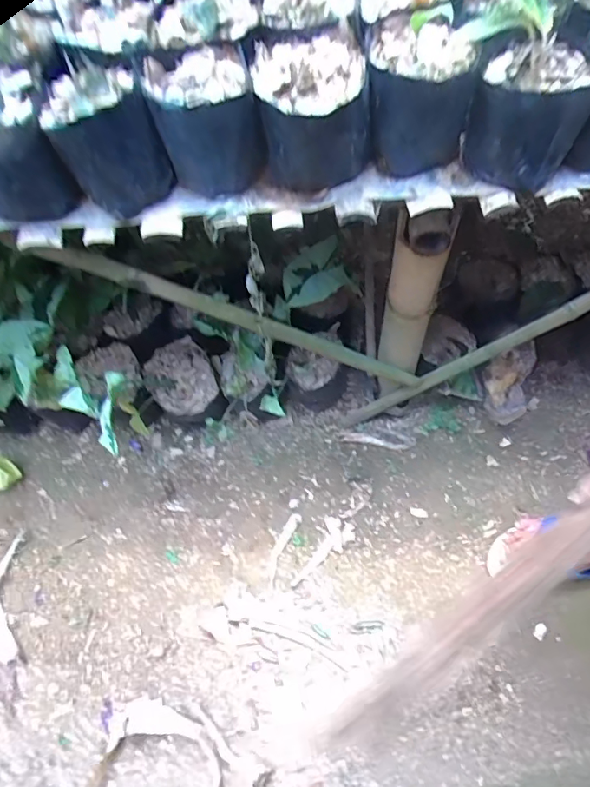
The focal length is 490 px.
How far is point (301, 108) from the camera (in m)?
0.404
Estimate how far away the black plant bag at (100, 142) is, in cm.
45.2
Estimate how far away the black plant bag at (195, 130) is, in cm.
44.9
